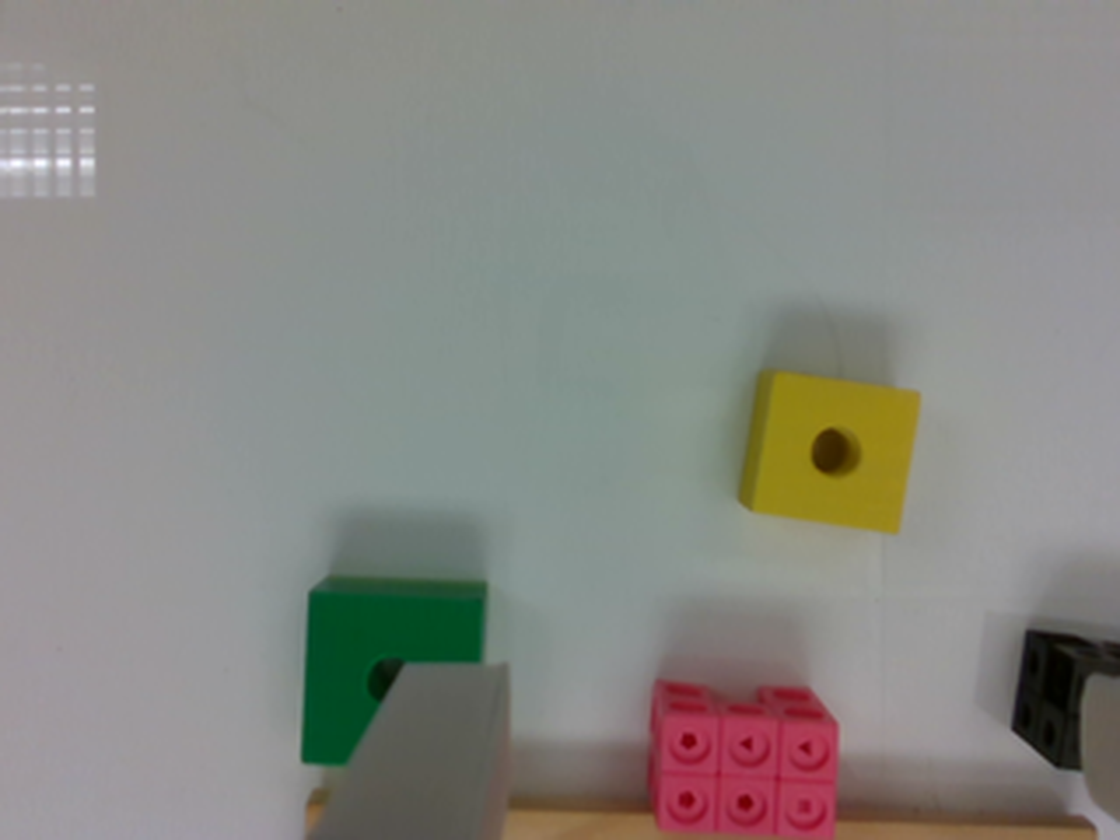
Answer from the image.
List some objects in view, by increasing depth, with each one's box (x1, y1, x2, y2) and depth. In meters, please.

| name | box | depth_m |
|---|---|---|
| pink block | [774, 704, 840, 784] | 0.350 |
| pink block | [721, 704, 780, 777] | 0.350 |
| pink block | [654, 690, 721, 777] | 0.350 |
| pink block | [718, 777, 777, 836] | 0.352 |
| pink block | [777, 780, 836, 836] | 0.352 |
| pink block | [654, 774, 718, 833] | 0.352 |
| green block | [301, 578, 486, 766] | 0.357 |
| black block | [1012, 630, 1120, 770] | 0.365 |
| yellow block | [742, 371, 920, 532] | 0.374 |
| pink block | [756, 686, 822, 707] | 0.377 |

